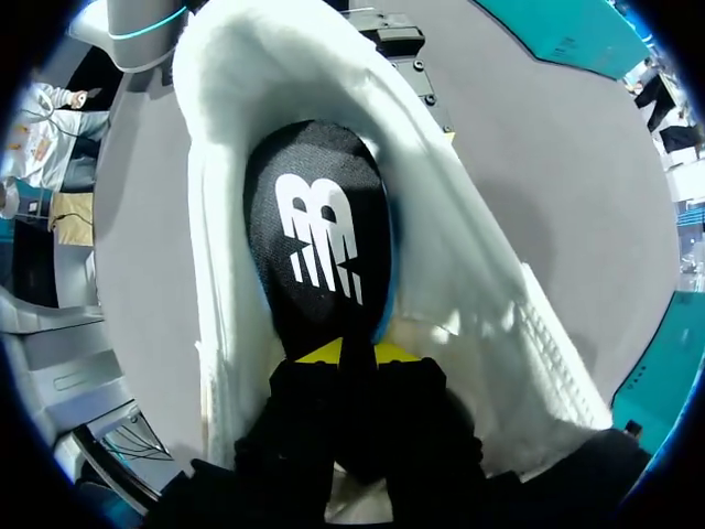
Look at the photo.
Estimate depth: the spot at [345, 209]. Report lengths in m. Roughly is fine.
about 0.10 metres

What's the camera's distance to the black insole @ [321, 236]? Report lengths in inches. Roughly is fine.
about 4 inches

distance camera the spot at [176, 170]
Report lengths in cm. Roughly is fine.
about 15 centimetres

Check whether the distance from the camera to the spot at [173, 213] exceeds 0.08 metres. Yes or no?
yes

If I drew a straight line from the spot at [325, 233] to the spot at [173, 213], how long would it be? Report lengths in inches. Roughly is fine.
about 6 inches

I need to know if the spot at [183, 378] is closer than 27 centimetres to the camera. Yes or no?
yes

